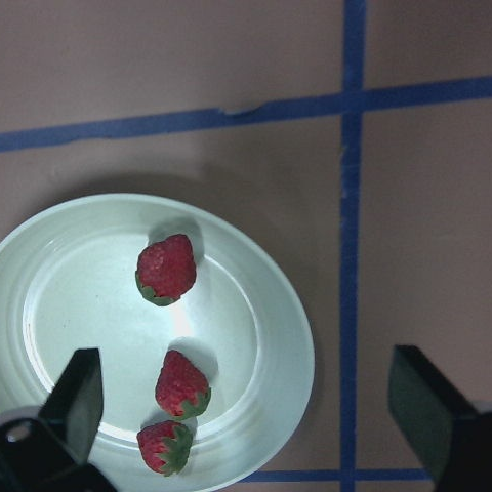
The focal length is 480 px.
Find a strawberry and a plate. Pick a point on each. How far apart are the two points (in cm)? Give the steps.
Strawberry: at (166, 274), depth: about 23.8 cm
Plate: at (54, 292), depth: about 27.6 cm
Difference across the image: about 6.9 cm
Depth difference = 27.6 - 23.8 = 3.8 cm
Distance = sqrt(difference across the image^2 + depth difference^2) = sqrt(6.9^2 + 3.8^2) = 7.9 cm
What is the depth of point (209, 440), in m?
0.30
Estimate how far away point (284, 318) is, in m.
0.26
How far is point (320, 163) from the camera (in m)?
0.24
